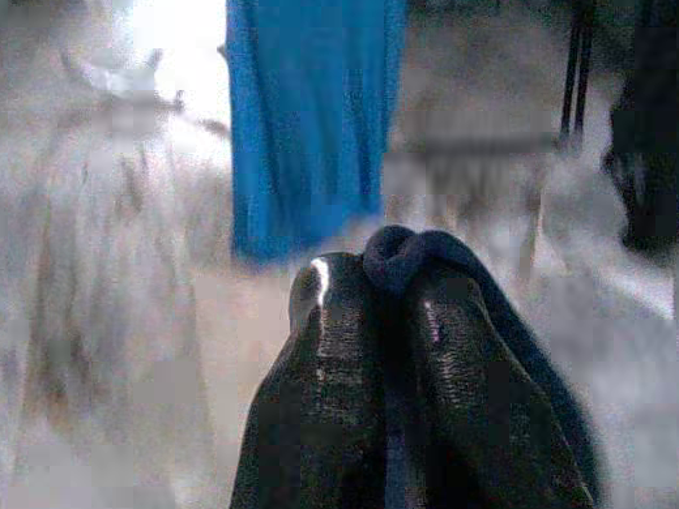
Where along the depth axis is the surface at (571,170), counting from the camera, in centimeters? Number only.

117.0

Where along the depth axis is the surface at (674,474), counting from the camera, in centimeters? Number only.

76.8

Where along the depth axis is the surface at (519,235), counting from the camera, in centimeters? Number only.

105.7

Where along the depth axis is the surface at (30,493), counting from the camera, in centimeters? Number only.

80.2

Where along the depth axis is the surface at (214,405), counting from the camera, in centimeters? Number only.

86.7

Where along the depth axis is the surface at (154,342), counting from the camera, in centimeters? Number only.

94.5

